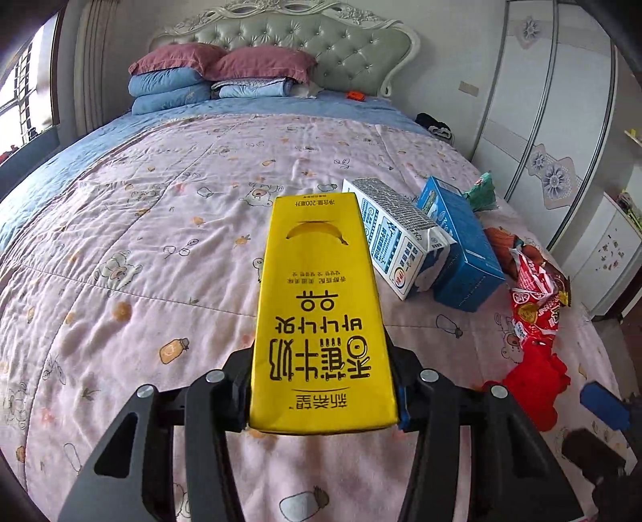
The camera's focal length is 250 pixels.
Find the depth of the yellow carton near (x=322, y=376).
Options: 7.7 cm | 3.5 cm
7.7 cm
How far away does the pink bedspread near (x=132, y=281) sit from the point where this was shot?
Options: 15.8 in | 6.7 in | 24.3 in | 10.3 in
6.7 in
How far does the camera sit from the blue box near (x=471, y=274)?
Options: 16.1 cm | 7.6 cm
16.1 cm
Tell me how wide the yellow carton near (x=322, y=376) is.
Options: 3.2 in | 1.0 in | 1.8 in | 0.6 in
1.8 in
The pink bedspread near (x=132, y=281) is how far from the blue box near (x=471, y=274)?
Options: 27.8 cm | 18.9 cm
27.8 cm
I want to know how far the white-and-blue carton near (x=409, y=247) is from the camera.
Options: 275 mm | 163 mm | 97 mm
163 mm
